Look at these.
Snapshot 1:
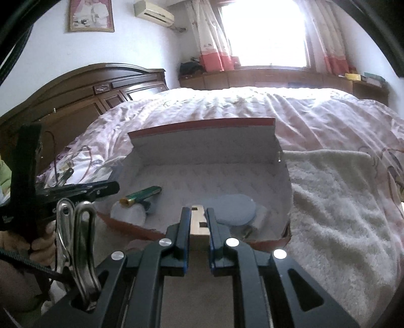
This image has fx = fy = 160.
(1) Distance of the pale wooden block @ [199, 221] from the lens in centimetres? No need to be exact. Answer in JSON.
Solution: {"result_cm": 10}
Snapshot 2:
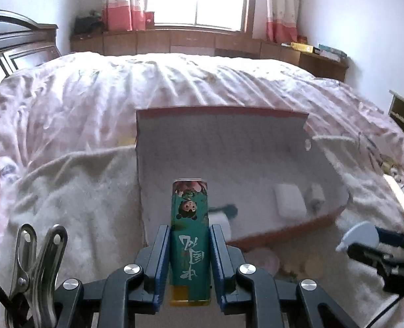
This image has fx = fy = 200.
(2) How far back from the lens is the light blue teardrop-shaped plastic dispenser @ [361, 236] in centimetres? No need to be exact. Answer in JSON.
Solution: {"result_cm": 17}
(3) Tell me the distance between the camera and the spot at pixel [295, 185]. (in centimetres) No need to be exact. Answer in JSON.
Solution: {"result_cm": 28}
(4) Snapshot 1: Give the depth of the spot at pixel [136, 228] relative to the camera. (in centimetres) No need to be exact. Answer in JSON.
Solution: {"result_cm": 17}
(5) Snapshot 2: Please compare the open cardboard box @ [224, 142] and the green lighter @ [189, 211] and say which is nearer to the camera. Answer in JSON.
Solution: {"result": "green lighter"}
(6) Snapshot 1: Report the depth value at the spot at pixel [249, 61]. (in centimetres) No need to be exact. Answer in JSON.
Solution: {"result_cm": 205}
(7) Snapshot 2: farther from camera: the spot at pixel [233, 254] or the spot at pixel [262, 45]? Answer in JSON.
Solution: {"result": "spot at pixel [262, 45]"}
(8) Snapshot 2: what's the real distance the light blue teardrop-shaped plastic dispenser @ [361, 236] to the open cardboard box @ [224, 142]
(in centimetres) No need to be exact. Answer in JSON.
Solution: {"result_cm": 24}
